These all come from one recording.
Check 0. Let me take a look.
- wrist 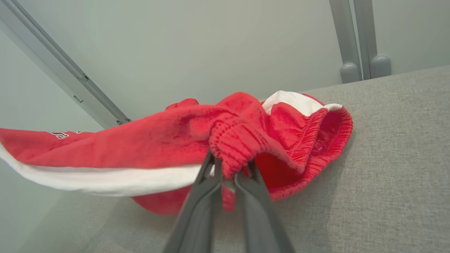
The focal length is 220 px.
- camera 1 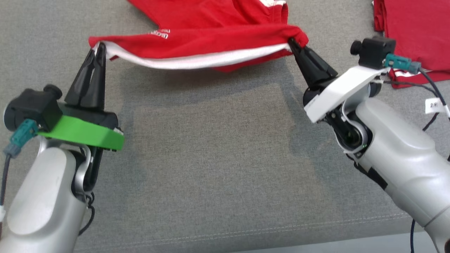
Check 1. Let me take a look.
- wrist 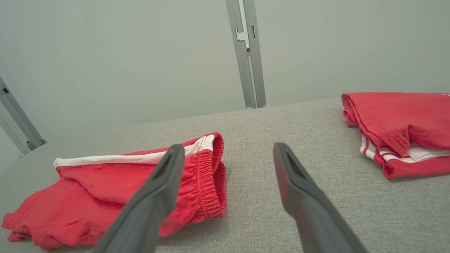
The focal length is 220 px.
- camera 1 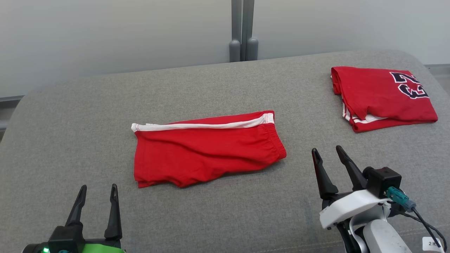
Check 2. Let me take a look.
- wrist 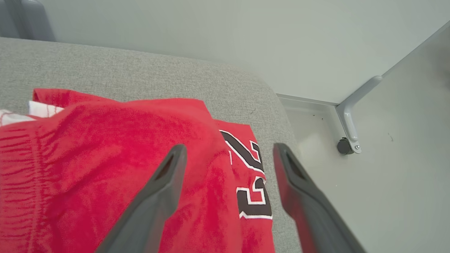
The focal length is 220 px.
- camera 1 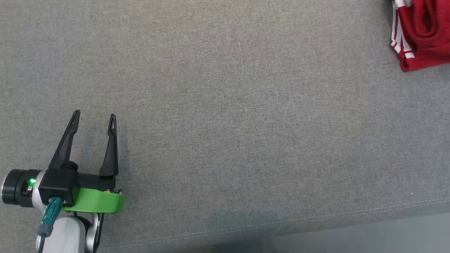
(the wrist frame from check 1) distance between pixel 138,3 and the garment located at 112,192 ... 618 mm
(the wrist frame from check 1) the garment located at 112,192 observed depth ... 267 mm
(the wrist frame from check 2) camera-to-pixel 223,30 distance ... 568 mm
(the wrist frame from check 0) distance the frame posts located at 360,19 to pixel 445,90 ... 315 mm
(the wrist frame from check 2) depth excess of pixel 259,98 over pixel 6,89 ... 138 mm
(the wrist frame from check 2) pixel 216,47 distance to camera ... 608 mm
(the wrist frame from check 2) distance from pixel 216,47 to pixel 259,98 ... 325 mm
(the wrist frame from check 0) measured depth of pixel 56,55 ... 860 mm
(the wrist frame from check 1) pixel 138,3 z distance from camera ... 673 mm
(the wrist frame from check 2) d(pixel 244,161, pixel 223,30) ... 432 mm
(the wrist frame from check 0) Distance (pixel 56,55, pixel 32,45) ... 86 mm
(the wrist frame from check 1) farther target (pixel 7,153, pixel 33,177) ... pixel 7,153
